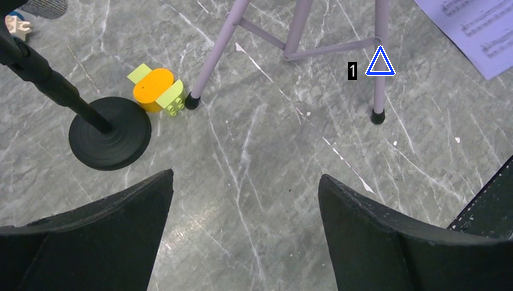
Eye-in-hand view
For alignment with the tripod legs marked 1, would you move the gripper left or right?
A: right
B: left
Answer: A
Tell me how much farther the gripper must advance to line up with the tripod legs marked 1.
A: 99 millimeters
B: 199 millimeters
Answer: B
